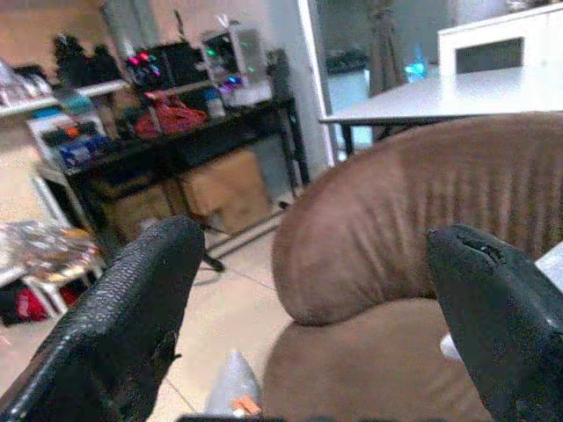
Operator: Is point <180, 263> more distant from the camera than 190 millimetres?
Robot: No
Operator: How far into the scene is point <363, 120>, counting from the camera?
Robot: The depth is 105.8 centimetres.
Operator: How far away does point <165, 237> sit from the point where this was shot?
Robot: About 8.0 centimetres from the camera.
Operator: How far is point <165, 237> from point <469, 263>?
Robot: I'd say 6.8 centimetres.
